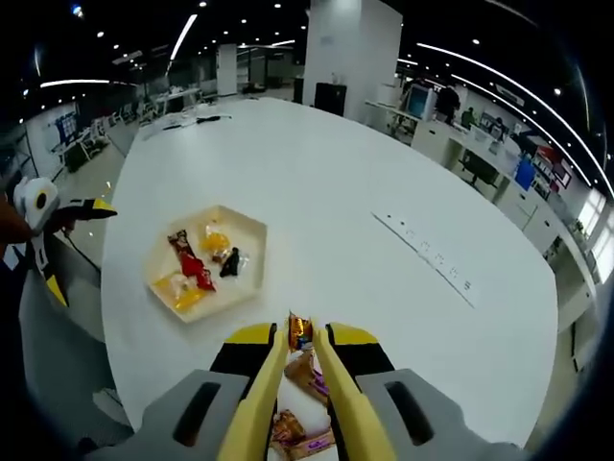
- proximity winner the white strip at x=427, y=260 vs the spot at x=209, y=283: the spot at x=209, y=283
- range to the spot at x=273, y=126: 83.3 centimetres
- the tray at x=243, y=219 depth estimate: 34.3 centimetres
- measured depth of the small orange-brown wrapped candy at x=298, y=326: 11.8 centimetres
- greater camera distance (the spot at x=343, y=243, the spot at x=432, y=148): the spot at x=432, y=148
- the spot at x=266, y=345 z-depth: 7.9 centimetres
